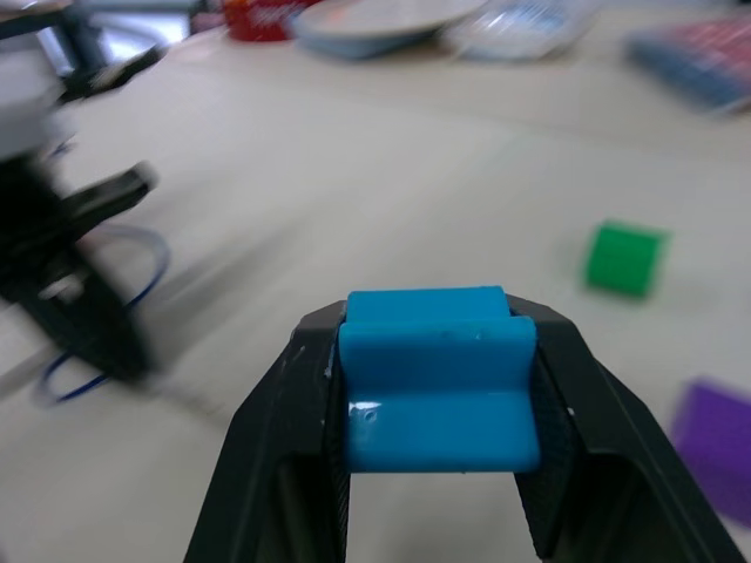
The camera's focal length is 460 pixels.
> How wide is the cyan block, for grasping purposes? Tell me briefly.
The cyan block is approximately 2.9 cm in width.
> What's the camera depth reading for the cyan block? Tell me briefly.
The distance from the camera to the cyan block is 7.2 cm.
